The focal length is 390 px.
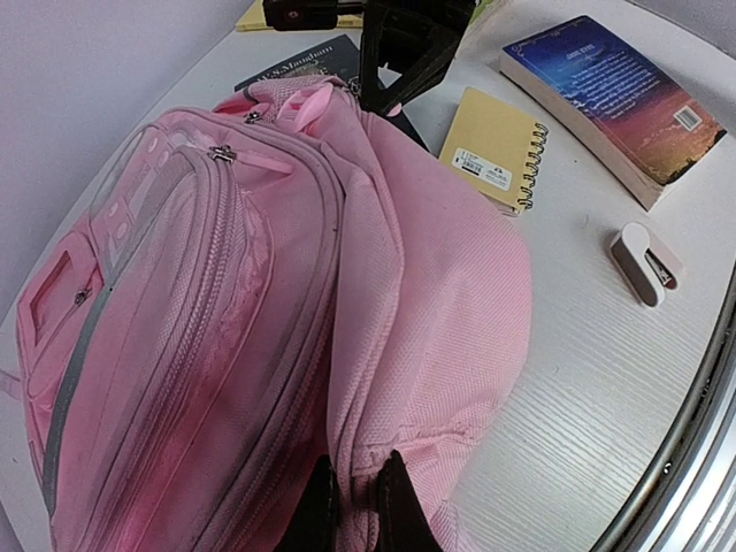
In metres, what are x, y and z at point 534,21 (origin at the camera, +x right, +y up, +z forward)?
(0.217, 0.305, 0.381)

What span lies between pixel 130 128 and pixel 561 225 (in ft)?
1.909

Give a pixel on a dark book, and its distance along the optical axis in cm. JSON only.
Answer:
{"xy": [301, 63], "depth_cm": 41.3}

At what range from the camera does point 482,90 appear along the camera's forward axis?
0.360m

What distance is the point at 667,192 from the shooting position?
0.275m

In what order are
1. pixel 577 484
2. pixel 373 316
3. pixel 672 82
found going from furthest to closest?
1. pixel 672 82
2. pixel 577 484
3. pixel 373 316

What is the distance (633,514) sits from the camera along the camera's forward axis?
202mm

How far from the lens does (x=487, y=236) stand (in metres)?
0.113

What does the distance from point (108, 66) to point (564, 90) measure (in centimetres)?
55.7

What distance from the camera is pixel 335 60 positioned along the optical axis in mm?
401

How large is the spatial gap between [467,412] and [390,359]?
0.033 meters

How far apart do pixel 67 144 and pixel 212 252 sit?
0.487 meters

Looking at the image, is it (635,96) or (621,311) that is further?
(635,96)

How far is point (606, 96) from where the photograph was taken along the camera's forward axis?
0.958ft

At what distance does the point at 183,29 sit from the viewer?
0.472 meters

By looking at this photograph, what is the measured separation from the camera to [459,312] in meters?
0.101

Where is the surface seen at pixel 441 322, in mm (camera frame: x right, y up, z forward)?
(21, -13, 97)

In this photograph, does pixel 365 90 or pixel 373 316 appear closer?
pixel 373 316
